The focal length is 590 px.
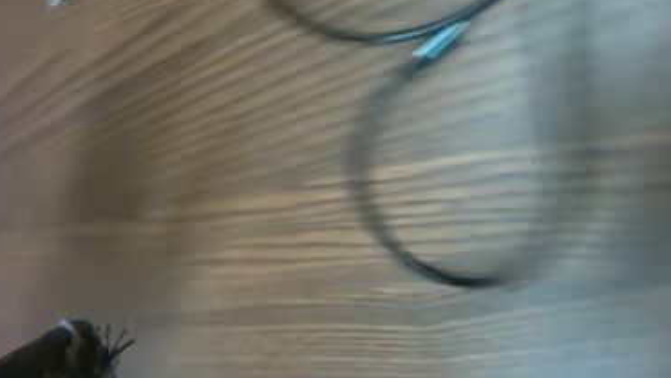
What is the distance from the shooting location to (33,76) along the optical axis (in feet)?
1.429

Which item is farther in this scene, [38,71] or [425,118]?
[38,71]

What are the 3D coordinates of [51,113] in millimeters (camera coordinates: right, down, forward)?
(-198, -54, 435)

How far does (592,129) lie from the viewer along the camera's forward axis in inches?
10.37

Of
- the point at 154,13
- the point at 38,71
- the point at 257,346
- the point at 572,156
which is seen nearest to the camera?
the point at 572,156

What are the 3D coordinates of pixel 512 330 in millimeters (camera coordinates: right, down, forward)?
(94, 75, 308)

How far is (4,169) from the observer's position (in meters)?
0.473

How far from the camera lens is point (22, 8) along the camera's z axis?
0.425m

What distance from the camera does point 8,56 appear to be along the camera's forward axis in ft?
1.453

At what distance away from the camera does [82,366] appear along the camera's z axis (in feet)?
0.306

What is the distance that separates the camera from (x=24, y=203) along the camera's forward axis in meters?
0.471

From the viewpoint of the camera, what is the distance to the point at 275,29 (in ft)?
1.091

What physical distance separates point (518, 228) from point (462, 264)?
0.123ft

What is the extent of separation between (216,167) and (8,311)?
10.06 inches

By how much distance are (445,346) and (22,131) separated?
34.0 cm

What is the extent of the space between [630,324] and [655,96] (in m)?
0.112

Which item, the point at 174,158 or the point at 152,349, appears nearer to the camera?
the point at 174,158

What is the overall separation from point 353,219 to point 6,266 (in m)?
0.314

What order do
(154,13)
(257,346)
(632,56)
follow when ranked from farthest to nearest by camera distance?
(257,346)
(154,13)
(632,56)

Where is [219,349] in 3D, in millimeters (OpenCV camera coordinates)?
(-75, 106, 412)

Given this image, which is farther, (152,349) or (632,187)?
(152,349)

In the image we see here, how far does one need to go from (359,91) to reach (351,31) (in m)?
0.032

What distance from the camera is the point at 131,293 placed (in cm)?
43.9
